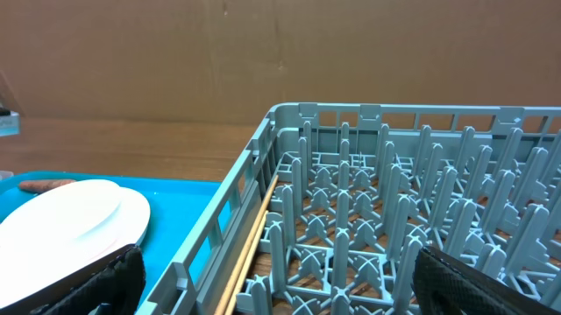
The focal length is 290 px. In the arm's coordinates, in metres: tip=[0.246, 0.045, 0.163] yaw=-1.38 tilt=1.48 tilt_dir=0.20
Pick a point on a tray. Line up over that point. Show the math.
Tray: pixel (178, 198)
Where the gripper would land: below the picture
Offset right in the picture ≈ -0.158 m
Offset up in the picture ≈ 0.266 m
Picture right, in the arm's axes = (cos(yaw), sin(yaw)) = (cos(-1.38), sin(-1.38)) = (0.190, -0.982)
Picture up, in the arm's axes = (-sin(yaw), cos(yaw)) = (0.982, 0.190)
Move = offset right × picture right + offset up × picture up = -0.158 × (0.190, -0.982) + 0.266 × (0.982, 0.190) = (0.231, 0.206) m
Target = tip + move = (0.246, 0.045) + (0.231, 0.206) = (0.477, 0.251) m
Length of the move = √(0.231² + 0.206²) = 0.310 m
Lined up before the move (within 0.02 m)? 0.310 ≥ 0.02, so no
